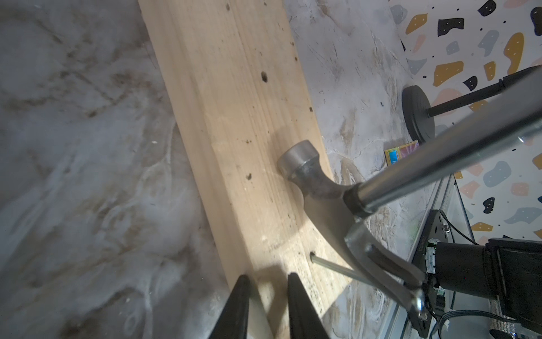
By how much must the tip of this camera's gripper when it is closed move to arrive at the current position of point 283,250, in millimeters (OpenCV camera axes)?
(8, -15, 1)

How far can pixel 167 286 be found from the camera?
9.9cm

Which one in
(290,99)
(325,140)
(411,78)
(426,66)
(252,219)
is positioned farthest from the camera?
(426,66)

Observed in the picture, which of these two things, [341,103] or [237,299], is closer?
[237,299]

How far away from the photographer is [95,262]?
0.085 meters

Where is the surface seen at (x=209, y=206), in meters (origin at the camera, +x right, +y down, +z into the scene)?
(-0.033, 0.016, 0.107)

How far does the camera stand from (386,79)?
0.323 metres

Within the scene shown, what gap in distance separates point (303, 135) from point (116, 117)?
0.103m

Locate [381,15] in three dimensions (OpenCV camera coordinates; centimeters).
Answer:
(21.3, -27.8, 35.4)

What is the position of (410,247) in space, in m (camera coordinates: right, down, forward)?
(0.212, 0.099, 0.282)

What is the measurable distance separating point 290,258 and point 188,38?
0.364 feet

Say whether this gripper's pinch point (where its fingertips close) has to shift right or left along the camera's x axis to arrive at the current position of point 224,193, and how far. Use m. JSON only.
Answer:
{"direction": "left", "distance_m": 0.020}

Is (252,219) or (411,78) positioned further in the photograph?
(411,78)

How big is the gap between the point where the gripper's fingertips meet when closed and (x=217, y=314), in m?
0.042

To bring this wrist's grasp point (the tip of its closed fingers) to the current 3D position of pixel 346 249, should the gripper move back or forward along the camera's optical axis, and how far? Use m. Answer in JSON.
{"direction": "back", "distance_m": 0.019}

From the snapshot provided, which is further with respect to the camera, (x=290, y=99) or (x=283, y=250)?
(x=290, y=99)

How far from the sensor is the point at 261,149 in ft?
0.332

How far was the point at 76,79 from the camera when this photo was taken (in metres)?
0.090

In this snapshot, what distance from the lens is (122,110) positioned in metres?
0.099

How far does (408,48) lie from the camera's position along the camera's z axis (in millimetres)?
454

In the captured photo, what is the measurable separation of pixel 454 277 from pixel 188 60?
1.264ft

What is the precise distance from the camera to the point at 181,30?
8.8cm

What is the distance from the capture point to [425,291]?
0.840ft

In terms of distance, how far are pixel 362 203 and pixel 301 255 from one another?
0.046m

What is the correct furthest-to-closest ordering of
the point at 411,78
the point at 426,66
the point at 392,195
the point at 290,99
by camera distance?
the point at 426,66 > the point at 411,78 > the point at 290,99 > the point at 392,195

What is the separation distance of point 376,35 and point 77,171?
0.427 metres

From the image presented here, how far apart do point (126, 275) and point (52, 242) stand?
3.1cm
